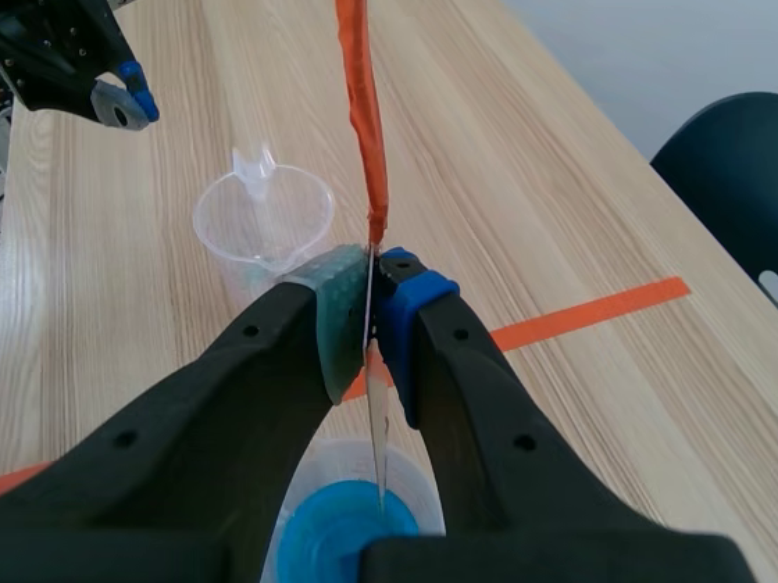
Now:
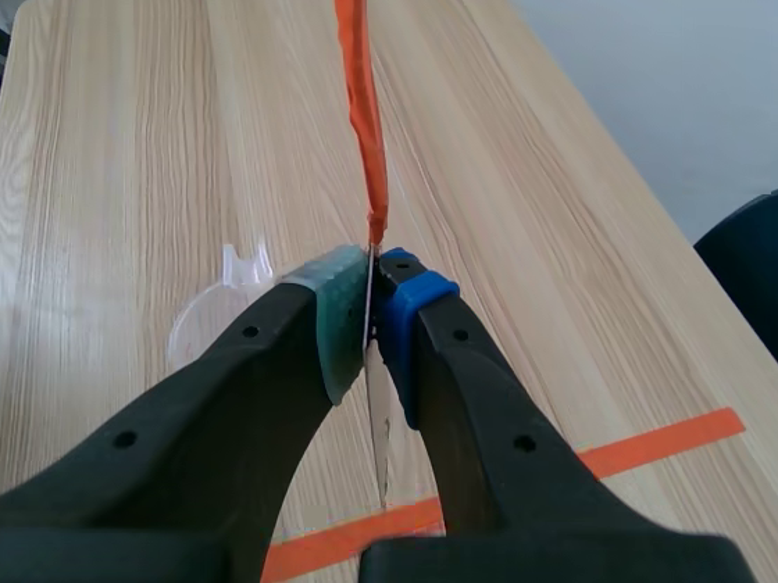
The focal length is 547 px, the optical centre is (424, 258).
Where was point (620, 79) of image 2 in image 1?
[582, 43]
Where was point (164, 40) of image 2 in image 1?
[162, 14]
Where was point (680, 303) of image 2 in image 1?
[632, 199]
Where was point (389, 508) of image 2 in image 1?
hidden
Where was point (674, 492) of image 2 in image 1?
[630, 340]
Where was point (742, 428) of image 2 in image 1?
[688, 291]
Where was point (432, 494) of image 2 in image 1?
hidden
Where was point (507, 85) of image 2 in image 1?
[473, 36]
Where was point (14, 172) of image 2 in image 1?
[39, 124]
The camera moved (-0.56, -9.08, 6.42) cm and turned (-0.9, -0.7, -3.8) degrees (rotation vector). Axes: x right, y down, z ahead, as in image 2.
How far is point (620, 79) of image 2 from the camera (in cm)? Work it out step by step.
Match in image 1: (582, 43)
Lens distortion: small
Without the rotation = (582, 43) rotated by (0.9, 0.7, 3.8) degrees = (605, 43)
Parallax in y = 43 − 79 = -36 px
Pixels from centre = 43 − 258 = -215 px
Depth = (focal length × move down − pixels from centre × move ahead) ÷ parallax = (547 × (-9.08) − (-215) × 6.42) ÷ (-36) = (-4966.76 − (-1380.3)) ÷ (-36) = -3586.46 ÷ (-36) = 99.6 cm
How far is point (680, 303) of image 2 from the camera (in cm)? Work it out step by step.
Match in image 1: (632, 199)
Lens distortion: small
Without the rotation = (632, 199) rotated by (0.9, 0.7, 3.8) degrees = (644, 204)
Parallax in y = 204 − 303 = -99 px
Pixels from centre = 204 − 258 = -54 px
Depth = (focal length × move down − pixels from centre × move ahead) ÷ parallax = (547 × (-9.08) − (-54) × 6.42) ÷ (-99) = (-4966.76 − (-346.68)) ÷ (-99) = -4620.08 ÷ (-99) = 46.7 cm
